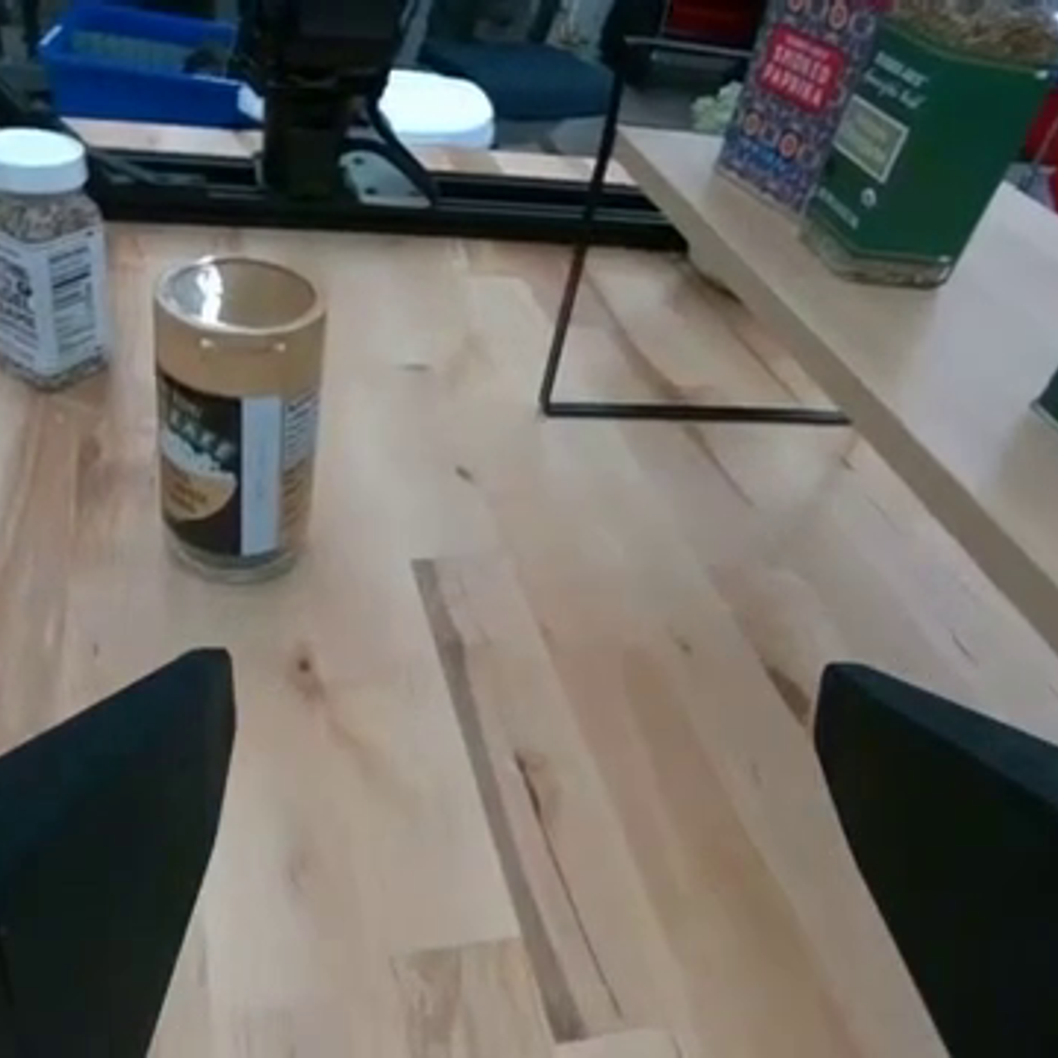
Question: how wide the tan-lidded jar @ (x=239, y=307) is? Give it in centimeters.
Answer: about 5.4 cm

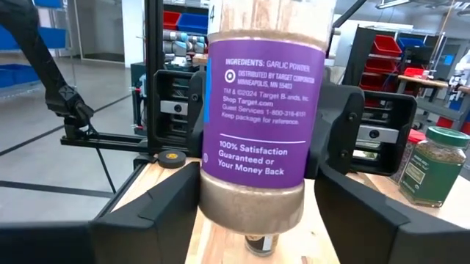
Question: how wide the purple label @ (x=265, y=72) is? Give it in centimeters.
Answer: about 4.1 cm

